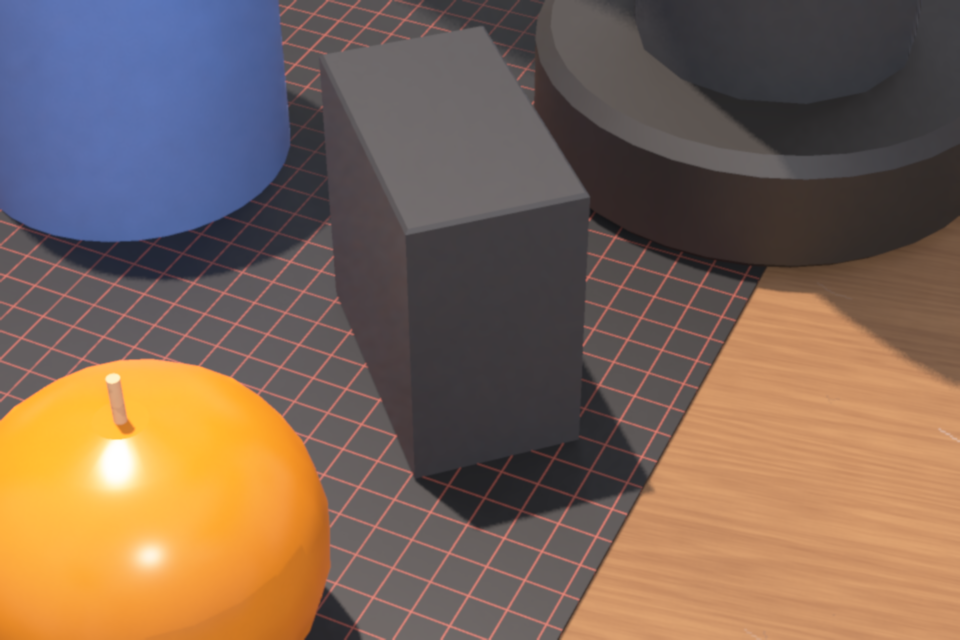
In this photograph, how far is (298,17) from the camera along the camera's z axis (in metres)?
0.553

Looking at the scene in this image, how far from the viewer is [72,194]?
46.1 centimetres

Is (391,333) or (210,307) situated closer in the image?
(391,333)

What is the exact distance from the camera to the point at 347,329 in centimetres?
44.4

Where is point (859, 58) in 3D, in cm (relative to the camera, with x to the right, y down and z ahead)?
(9.5, -6.5, 45.1)

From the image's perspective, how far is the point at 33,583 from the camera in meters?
0.314

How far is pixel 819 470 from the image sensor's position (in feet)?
1.341

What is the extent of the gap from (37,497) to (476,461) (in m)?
0.118

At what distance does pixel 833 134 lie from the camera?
1.459ft

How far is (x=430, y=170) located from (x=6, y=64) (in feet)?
0.420

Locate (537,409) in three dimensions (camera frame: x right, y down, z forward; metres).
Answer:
(0.013, 0.020, 0.403)

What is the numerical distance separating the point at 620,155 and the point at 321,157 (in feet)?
0.296

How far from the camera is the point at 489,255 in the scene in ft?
1.211

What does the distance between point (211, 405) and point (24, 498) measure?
0.037m

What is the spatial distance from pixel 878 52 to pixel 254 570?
0.223 metres

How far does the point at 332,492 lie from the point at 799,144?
143mm

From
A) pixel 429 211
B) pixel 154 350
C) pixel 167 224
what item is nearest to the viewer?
pixel 429 211

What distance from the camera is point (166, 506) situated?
0.315m

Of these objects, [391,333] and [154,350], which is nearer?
[391,333]

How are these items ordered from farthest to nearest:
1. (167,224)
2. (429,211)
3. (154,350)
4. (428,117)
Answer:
(167,224) → (154,350) → (428,117) → (429,211)

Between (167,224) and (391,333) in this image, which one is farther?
(167,224)

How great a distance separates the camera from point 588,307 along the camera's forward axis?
0.450m

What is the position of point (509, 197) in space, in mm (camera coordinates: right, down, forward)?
(6, -25, 366)
